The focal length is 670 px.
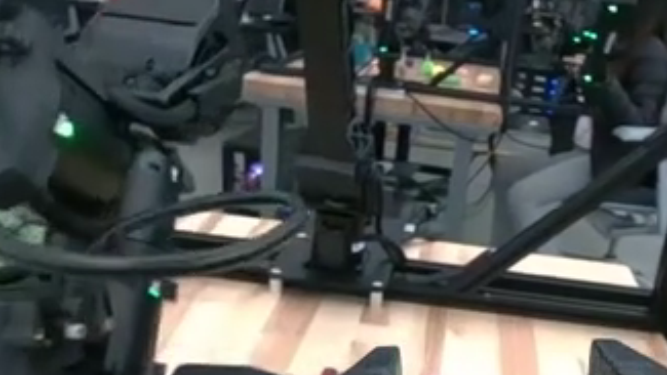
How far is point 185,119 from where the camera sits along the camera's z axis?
0.324m

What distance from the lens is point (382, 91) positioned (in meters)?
2.025

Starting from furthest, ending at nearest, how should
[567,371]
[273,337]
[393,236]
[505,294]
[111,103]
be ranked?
1. [393,236]
2. [505,294]
3. [273,337]
4. [567,371]
5. [111,103]

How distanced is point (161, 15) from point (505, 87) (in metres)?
1.844

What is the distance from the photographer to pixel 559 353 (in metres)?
0.610

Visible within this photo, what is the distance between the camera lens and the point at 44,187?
26.9 centimetres

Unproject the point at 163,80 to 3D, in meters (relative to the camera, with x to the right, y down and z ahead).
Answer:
(-0.076, -0.048, 0.324)

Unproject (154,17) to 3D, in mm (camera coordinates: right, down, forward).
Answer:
(-86, -83, 355)

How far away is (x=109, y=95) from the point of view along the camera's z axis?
308 mm

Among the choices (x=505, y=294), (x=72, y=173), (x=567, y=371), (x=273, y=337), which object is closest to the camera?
(x=72, y=173)

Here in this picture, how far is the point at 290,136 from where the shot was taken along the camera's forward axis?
7.150 feet

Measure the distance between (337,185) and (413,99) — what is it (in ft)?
4.452

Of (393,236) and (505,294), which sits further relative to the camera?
(393,236)

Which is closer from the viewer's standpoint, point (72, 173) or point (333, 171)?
point (72, 173)

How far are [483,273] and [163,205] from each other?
446 millimetres

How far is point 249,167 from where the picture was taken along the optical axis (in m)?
2.714

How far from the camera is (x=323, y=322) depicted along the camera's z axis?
652 mm

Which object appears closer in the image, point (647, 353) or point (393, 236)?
point (647, 353)

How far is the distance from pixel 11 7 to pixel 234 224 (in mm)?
615

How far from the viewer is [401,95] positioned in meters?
2.000

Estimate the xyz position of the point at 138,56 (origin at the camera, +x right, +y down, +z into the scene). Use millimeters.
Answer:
(-89, -61, 336)

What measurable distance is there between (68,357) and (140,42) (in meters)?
0.157

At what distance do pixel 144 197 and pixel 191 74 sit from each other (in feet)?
0.202
